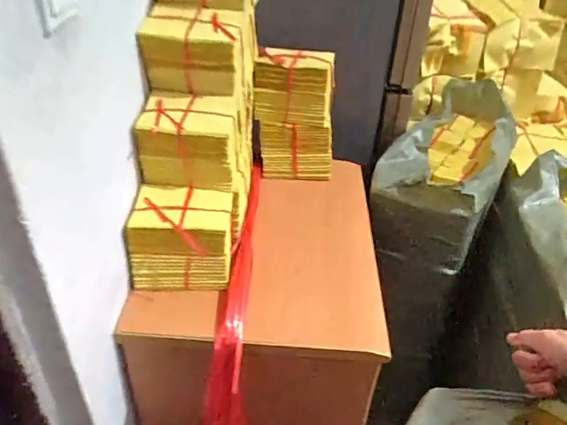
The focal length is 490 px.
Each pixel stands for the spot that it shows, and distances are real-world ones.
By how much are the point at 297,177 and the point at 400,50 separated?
0.399 meters

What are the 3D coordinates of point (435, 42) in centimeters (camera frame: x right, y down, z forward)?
(41.5, -46.3, 133.6)

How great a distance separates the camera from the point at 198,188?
34.05 inches

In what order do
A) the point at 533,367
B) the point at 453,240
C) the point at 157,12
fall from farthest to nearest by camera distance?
the point at 453,240, the point at 157,12, the point at 533,367

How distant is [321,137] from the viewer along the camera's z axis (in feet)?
3.579

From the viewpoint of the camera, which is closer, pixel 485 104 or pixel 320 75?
pixel 320 75

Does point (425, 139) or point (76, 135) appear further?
point (425, 139)

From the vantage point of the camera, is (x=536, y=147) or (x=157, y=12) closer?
(x=157, y=12)

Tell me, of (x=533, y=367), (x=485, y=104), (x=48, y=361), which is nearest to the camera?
(x=533, y=367)

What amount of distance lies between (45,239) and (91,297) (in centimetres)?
15.7

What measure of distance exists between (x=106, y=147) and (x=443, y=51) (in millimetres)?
988

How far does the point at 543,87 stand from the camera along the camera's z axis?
4.895ft

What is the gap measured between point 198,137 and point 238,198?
0.152 m

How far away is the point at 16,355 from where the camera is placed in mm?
588

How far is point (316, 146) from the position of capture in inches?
43.33

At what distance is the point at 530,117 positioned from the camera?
4.987 ft

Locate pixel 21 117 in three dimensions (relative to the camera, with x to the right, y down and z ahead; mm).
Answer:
(-390, -142, 729)

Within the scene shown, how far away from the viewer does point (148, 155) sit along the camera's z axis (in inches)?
32.85

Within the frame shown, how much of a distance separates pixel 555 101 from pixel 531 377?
128.7cm

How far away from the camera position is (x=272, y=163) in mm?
1122

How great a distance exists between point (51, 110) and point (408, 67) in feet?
2.861

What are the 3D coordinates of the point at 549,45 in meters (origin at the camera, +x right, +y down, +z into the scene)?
(0.776, -0.489, 1.432)

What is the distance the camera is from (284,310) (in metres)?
0.922
